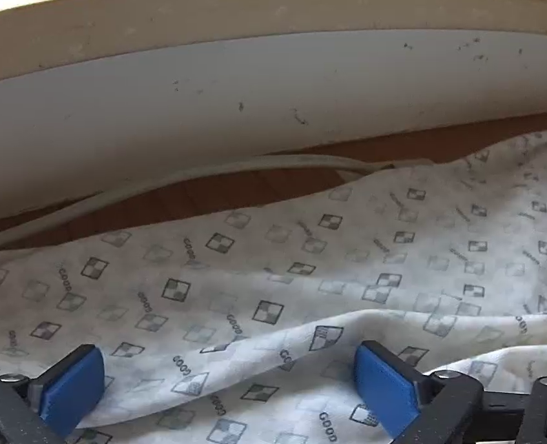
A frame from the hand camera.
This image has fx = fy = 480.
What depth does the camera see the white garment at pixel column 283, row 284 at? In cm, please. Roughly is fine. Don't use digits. Eighteen centimetres.
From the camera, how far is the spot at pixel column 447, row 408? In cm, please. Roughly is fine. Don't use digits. Nine centimetres.
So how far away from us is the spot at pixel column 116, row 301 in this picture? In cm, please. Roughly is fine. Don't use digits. Eighteen centimetres.
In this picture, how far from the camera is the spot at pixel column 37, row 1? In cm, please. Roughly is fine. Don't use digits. Fifteen centimetres.
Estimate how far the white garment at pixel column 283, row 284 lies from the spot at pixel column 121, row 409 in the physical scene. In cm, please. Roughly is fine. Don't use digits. Eight centimetres.
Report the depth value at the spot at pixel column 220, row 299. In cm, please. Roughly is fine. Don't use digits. Eighteen centimetres.
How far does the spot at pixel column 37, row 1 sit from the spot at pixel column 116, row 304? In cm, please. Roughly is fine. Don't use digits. Twelve centimetres.
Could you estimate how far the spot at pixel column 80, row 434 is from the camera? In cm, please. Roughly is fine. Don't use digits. Thirteen centimetres.
